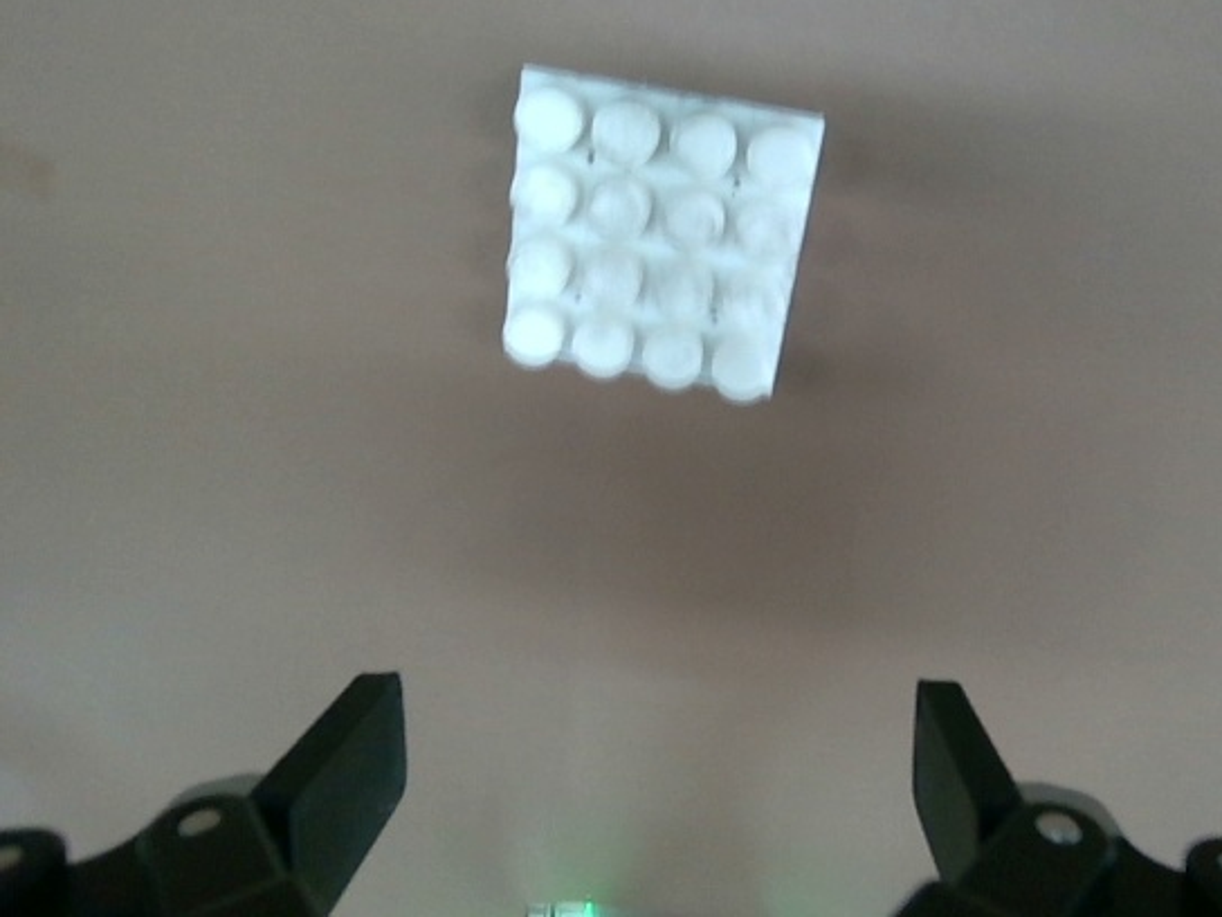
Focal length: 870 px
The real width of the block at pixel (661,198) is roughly 4.9 inches.
